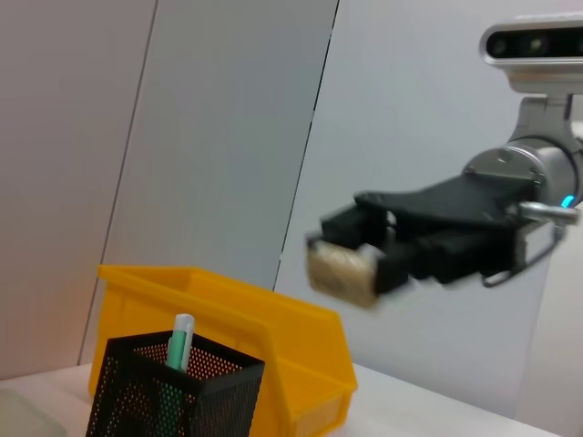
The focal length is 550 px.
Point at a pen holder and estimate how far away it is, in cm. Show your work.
Location: (147, 398)
Edges: (98, 383), (260, 383)
Size in pixels = 260 - 98 = 162 px
Real size: about 9.7 cm
Depth = focal length * real size / size in pixels = 550 * 9.7 / 162 = 32.9 cm
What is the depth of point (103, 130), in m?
0.550
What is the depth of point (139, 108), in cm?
58.9
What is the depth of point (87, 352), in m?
0.591
